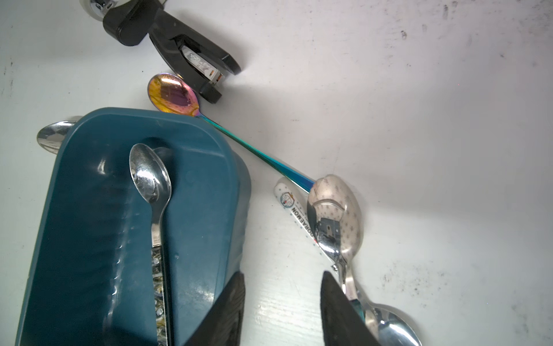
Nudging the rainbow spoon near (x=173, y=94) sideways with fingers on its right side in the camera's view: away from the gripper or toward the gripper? Away from the gripper
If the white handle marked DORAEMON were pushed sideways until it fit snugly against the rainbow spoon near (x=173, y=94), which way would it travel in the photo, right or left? Left
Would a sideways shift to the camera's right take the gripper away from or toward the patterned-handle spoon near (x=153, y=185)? Away from
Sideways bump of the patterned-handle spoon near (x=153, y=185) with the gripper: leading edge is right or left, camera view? Left
